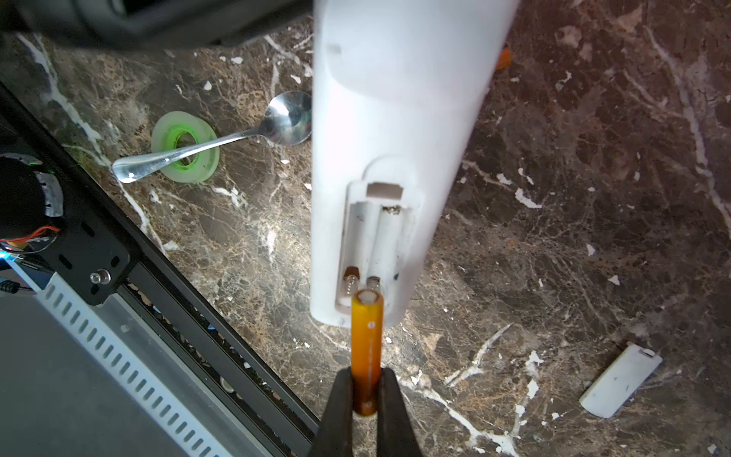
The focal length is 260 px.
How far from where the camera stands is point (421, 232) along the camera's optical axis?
9.4cm

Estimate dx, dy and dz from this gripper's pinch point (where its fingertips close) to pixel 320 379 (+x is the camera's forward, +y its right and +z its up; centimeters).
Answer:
(13.4, -3.7, -6.9)

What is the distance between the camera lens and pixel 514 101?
0.180 meters

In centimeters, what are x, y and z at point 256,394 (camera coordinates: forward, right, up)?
(23.9, -9.9, -13.8)

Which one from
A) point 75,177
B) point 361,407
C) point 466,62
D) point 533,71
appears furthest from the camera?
point 75,177

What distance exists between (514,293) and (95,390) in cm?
40.5

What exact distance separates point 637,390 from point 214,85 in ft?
1.316

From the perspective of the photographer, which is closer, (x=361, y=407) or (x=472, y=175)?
(x=361, y=407)

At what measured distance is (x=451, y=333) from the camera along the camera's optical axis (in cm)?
20.9

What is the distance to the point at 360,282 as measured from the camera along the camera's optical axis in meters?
0.115

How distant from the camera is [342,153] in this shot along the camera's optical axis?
0.250 ft

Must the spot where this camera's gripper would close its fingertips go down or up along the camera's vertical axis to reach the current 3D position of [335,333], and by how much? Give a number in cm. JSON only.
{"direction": "down", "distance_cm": 2.8}

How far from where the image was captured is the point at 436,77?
0.215ft

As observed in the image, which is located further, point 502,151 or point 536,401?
point 536,401

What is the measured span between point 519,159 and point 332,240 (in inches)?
6.40

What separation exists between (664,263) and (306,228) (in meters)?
0.266

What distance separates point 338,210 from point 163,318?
0.256m

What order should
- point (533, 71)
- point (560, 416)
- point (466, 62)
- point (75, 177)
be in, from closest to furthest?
1. point (466, 62)
2. point (533, 71)
3. point (560, 416)
4. point (75, 177)

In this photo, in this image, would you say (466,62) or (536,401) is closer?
(466,62)

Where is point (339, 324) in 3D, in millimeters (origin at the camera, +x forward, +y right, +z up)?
(119, -11, -38)

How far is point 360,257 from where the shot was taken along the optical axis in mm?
110

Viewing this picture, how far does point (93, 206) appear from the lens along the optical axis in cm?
22.5

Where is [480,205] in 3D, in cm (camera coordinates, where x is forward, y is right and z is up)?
(19.3, 8.9, 2.2)

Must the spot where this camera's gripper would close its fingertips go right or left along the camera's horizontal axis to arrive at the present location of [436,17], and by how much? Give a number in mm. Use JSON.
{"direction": "right", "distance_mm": 18}

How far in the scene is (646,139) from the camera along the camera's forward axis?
6.85 inches

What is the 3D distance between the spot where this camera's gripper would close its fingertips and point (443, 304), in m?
0.130

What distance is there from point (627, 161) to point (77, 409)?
0.529 meters
